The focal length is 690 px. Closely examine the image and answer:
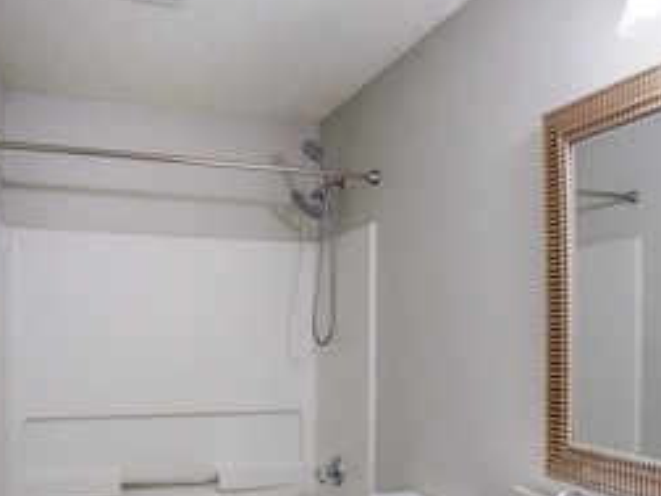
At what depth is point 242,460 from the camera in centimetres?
334

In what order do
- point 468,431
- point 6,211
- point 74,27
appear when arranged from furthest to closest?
point 6,211 > point 74,27 > point 468,431

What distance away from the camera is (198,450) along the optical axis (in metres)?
3.28

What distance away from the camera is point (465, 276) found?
2.21 metres

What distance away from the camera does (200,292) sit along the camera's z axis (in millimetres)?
3382

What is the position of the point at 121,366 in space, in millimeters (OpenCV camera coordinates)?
(-954, 566, 3238)

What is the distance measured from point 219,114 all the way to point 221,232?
0.56 meters

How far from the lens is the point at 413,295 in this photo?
2566 millimetres

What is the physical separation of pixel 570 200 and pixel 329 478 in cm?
198

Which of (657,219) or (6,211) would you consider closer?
(657,219)

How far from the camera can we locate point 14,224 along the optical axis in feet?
10.4

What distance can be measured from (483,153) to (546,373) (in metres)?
0.73

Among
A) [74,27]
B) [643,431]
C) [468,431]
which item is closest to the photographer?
[643,431]

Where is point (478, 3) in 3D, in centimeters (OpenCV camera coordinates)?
(47, -74, 226)

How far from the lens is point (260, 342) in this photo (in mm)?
3438

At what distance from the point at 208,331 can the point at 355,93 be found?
4.28ft

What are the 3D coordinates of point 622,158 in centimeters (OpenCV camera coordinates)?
(69, -20, 162)

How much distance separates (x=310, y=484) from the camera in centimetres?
339

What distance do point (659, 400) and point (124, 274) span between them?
2.49 meters

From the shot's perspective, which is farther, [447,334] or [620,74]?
[447,334]

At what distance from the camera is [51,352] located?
3.15 meters

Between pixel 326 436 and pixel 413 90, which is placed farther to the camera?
pixel 326 436

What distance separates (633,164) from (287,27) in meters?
1.40
